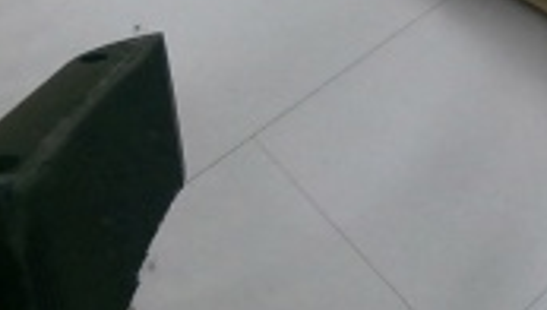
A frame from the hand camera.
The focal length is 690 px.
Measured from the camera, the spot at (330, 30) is 23 cm away.
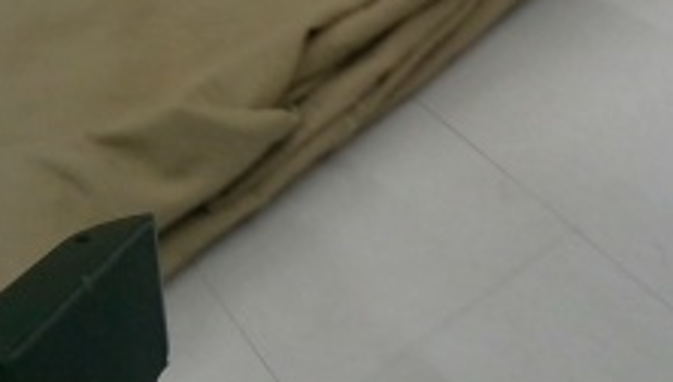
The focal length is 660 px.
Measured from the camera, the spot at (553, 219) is 19 cm away.
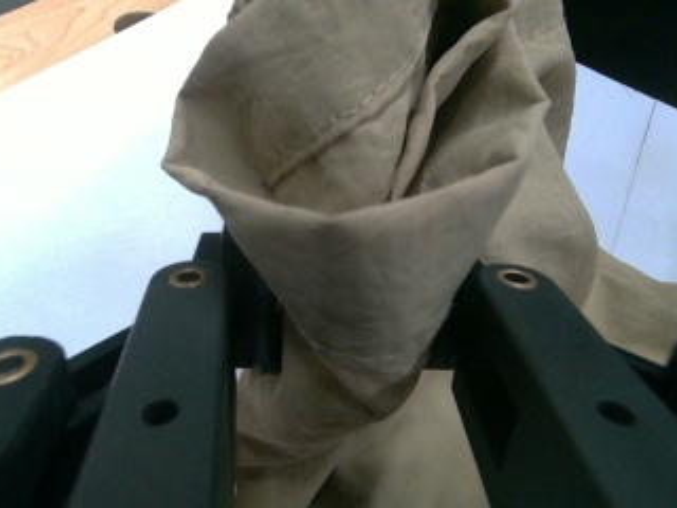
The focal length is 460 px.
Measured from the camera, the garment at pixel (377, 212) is 7 cm away.
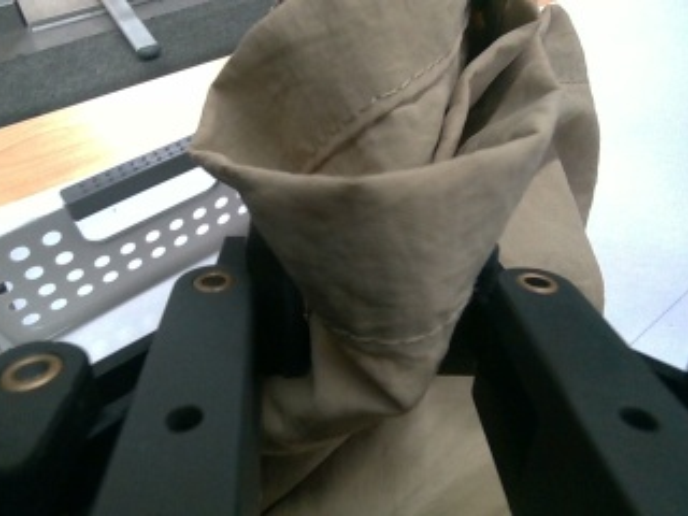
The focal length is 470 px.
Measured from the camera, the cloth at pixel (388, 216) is 6 cm away.
